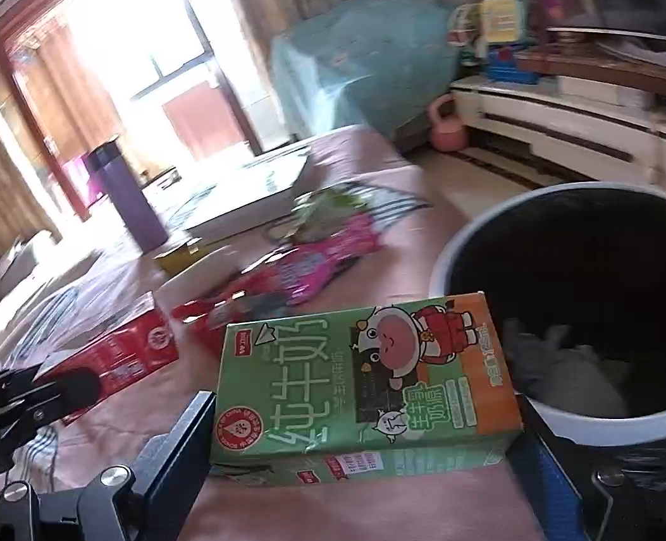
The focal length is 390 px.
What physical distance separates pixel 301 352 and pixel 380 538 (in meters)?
0.10

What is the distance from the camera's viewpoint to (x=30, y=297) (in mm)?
1423

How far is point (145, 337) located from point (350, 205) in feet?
0.85

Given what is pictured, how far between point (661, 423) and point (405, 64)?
170.1cm

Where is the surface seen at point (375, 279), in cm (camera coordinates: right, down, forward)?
(3.2, 0.6, 29.1)

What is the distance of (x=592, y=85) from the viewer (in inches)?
32.99

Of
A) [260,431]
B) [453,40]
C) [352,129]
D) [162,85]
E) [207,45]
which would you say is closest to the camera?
[260,431]

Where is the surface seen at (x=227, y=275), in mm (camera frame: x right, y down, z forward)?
(-92, 4, 331)

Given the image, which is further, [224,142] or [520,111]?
[224,142]

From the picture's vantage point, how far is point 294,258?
315 millimetres

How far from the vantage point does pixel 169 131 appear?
348.4 cm

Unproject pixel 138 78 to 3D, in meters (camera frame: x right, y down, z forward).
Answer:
(-1.945, -1.907, 3.168)

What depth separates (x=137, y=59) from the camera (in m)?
3.06

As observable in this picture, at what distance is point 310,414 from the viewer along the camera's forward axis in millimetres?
97

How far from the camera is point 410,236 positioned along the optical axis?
310 millimetres

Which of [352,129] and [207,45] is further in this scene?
[207,45]

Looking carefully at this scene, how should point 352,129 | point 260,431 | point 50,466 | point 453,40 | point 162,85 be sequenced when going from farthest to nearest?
point 162,85
point 453,40
point 352,129
point 50,466
point 260,431

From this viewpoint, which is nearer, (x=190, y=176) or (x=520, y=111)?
(x=520, y=111)

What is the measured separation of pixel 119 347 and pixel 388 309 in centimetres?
14.2

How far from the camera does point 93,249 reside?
57.71 inches

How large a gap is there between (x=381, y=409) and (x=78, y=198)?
3.00 metres

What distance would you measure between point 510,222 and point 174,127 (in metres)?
3.84

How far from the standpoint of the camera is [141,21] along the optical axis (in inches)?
111.61
